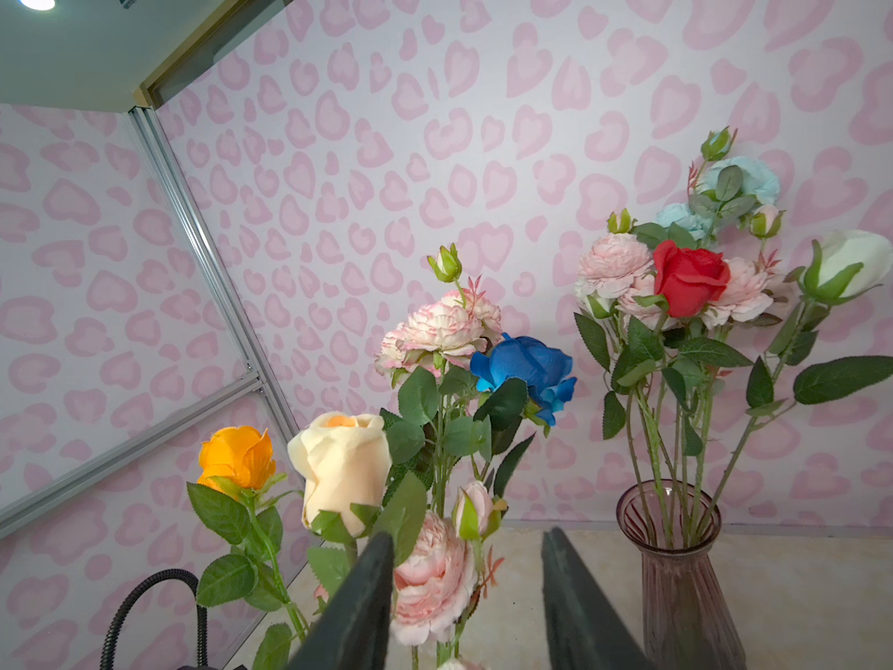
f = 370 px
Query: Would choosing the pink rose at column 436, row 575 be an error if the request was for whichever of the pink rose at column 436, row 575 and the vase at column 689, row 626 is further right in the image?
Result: yes
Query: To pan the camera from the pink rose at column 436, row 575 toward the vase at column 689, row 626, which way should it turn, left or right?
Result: right
